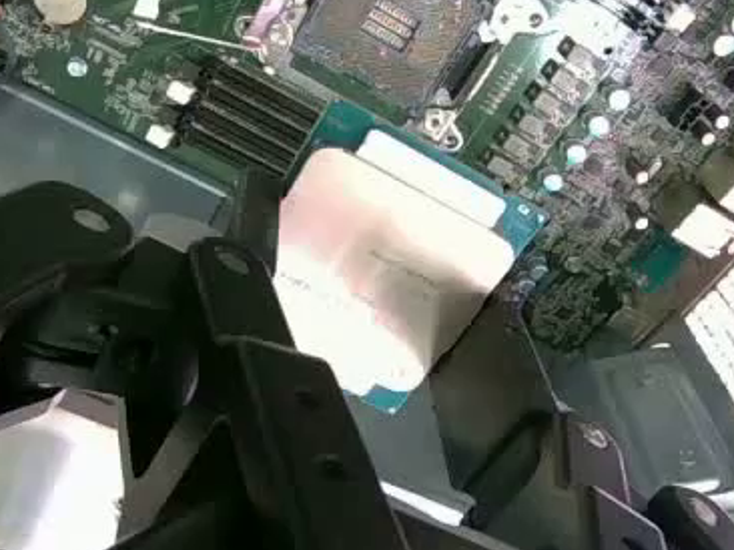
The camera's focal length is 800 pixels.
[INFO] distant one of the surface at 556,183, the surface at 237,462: surface at 556,183
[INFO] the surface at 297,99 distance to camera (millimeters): 320
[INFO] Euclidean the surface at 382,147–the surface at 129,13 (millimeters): 197
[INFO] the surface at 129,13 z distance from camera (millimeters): 301
